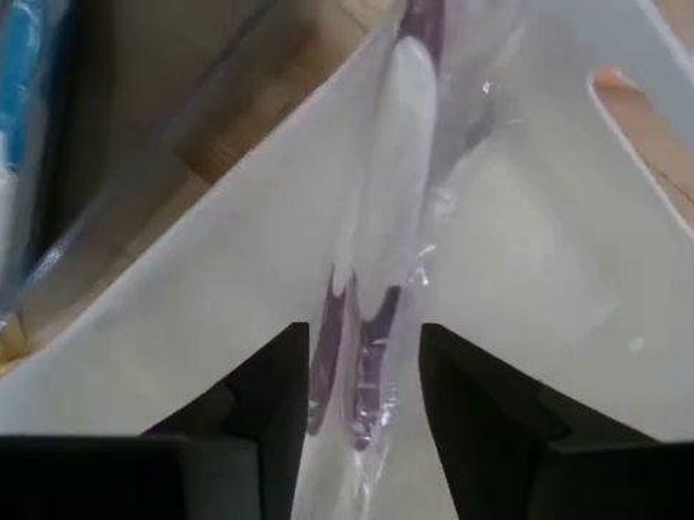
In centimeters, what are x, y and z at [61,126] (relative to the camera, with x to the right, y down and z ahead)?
(-10.7, -5.0, 16.9)

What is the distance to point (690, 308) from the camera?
0.183m

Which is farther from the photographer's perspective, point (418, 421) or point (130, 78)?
point (418, 421)

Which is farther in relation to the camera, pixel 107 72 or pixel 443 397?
pixel 107 72

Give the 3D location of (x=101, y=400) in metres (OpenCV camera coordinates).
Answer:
(-0.107, 0.061, 0.197)

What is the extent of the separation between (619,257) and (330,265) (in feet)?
0.349

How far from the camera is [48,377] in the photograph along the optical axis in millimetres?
194

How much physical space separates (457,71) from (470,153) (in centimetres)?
2.8

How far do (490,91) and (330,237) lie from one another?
0.074 m

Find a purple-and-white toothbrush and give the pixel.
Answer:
(367, 275)

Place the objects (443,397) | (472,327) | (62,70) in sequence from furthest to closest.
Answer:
(472,327) > (62,70) > (443,397)

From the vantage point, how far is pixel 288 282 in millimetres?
181

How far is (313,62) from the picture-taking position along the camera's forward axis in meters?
0.162

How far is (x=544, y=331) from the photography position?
18.4 cm

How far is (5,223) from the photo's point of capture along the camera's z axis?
0.475 feet

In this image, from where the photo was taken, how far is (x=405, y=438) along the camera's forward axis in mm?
198

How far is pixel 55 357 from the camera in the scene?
19.3cm

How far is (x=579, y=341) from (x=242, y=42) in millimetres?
166
